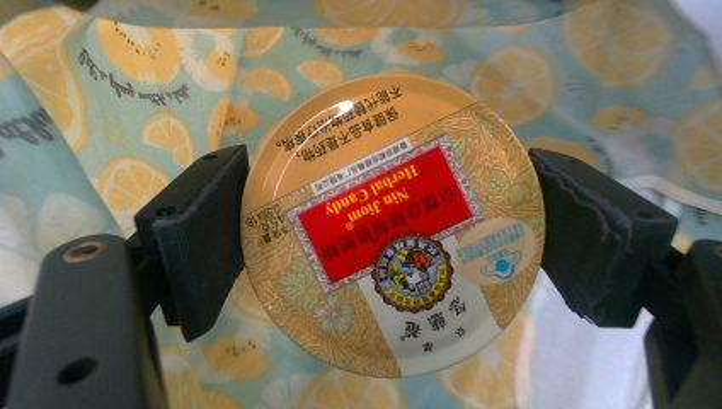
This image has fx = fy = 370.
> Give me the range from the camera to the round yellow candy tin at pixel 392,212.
0.078 m
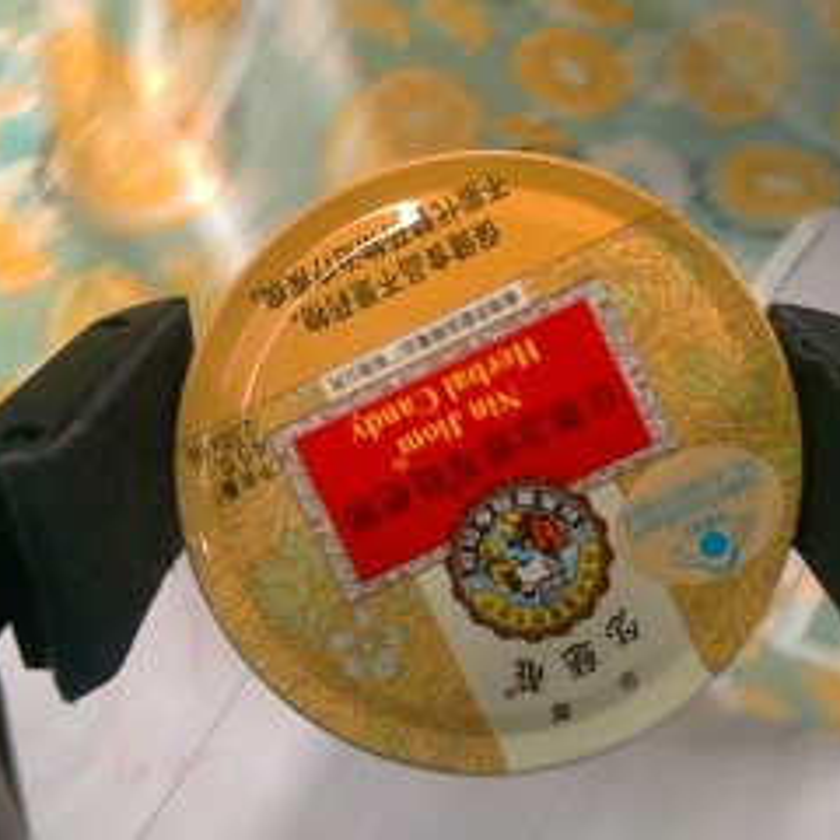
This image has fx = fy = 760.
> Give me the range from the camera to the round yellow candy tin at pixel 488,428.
0.079 m
